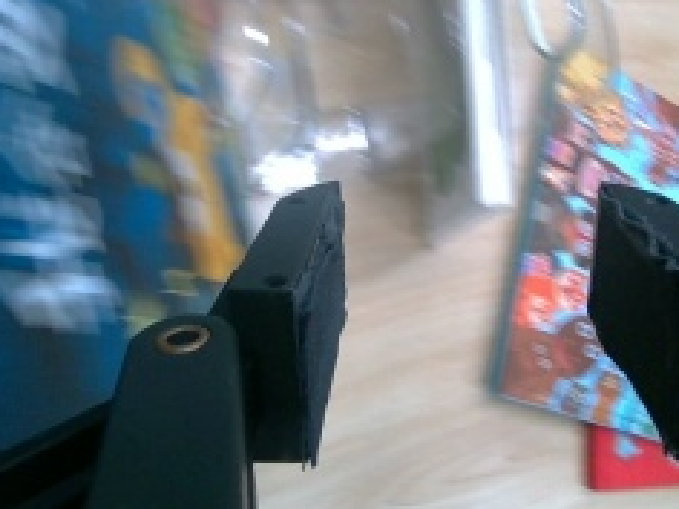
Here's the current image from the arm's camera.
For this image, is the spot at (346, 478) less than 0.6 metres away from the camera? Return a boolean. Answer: true
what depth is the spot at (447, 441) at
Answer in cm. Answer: Around 40.2 centimetres.
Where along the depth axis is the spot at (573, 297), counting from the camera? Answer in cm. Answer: Roughly 42.5 centimetres.
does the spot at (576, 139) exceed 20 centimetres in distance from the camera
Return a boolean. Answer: true
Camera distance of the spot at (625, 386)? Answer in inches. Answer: Approximately 17.0 inches.
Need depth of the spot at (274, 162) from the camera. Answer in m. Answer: Around 0.385 metres.
